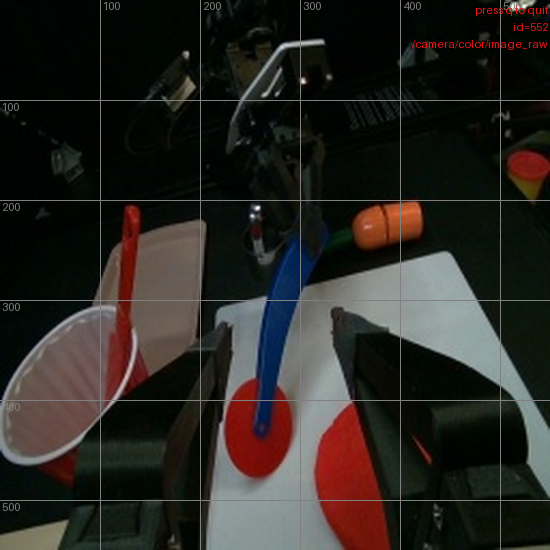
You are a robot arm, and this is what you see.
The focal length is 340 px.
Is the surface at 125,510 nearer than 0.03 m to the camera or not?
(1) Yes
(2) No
(2)

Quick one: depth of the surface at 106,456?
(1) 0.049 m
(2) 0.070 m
(2)

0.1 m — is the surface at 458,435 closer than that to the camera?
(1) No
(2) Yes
(2)

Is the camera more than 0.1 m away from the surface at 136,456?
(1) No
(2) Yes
(1)

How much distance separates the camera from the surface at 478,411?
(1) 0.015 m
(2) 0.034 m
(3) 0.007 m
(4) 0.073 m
(4)

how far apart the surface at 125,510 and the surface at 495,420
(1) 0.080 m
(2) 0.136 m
(1)

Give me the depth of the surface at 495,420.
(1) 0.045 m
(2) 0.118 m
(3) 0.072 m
(3)

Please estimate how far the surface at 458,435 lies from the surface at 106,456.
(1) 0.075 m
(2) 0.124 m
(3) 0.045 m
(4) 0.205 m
(1)

